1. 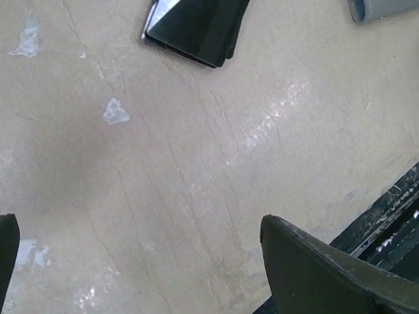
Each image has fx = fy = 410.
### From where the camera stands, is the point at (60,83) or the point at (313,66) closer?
The point at (60,83)

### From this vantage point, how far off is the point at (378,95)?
12.7 in

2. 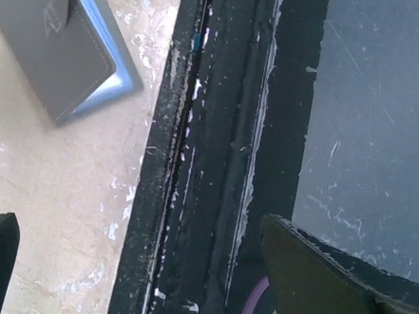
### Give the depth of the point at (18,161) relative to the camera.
11.2 in

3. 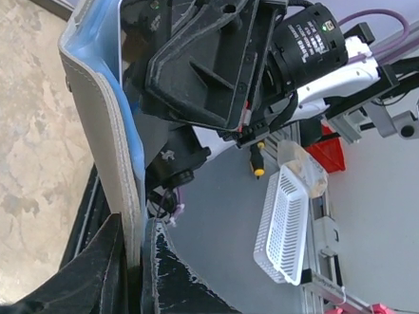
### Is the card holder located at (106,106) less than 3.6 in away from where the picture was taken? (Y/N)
N

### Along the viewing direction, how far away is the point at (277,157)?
40.2 in

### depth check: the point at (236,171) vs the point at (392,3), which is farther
The point at (236,171)

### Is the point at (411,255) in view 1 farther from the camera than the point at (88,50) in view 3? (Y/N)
Y

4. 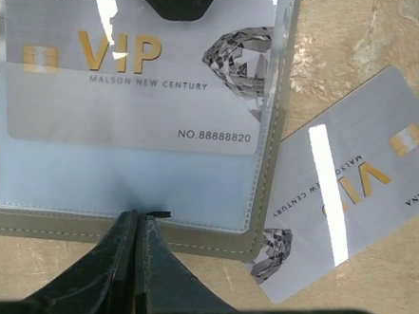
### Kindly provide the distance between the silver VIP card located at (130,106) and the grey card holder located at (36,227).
2.3 in

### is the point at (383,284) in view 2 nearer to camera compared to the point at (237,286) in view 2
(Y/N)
Y

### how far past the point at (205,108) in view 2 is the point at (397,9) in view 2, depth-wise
3.3 in

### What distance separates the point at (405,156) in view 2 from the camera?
16.7 in

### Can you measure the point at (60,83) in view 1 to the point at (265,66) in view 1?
5.5 in

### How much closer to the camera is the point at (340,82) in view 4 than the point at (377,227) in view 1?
7.3 in

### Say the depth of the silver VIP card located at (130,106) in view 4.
5.3 in

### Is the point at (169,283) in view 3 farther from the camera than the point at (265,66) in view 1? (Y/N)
N

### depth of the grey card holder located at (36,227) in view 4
5.7 in

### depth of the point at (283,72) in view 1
11.7 in

